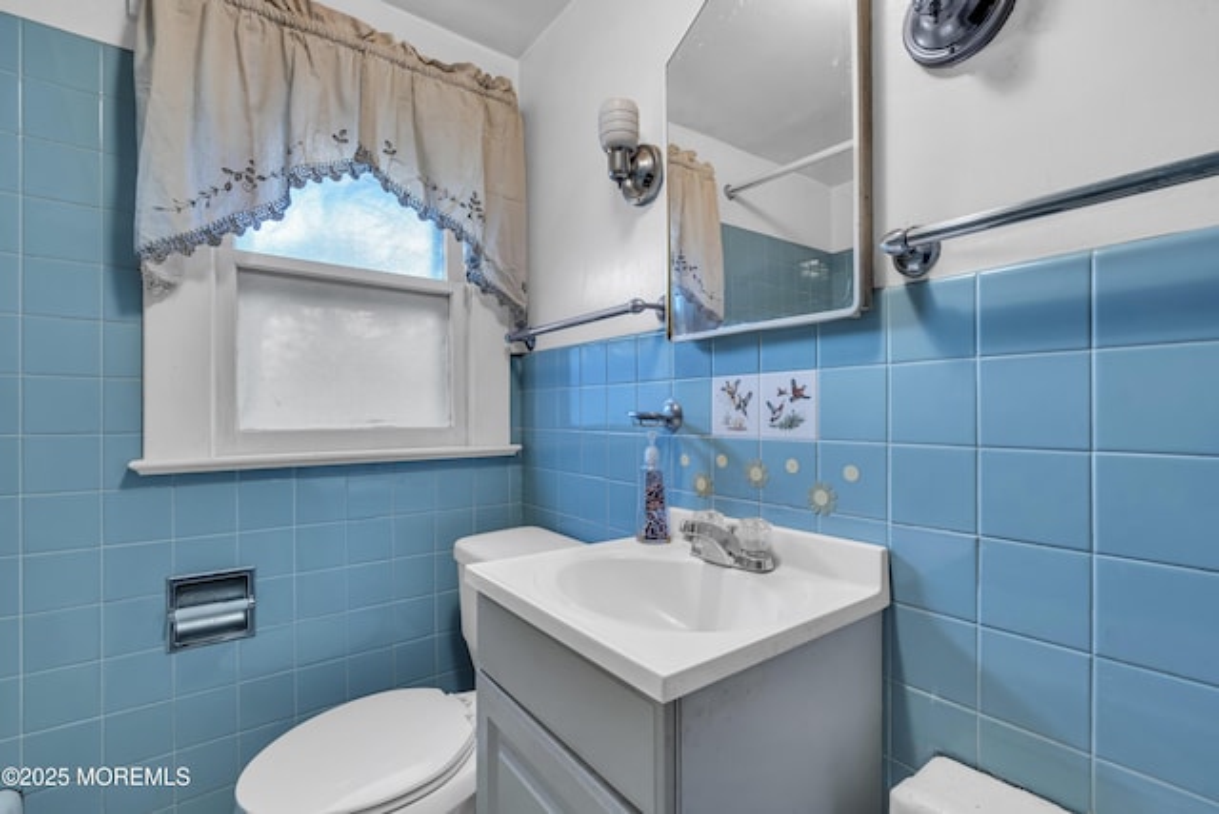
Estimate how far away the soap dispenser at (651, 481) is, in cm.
109.4
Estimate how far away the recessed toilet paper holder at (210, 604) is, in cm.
125.0
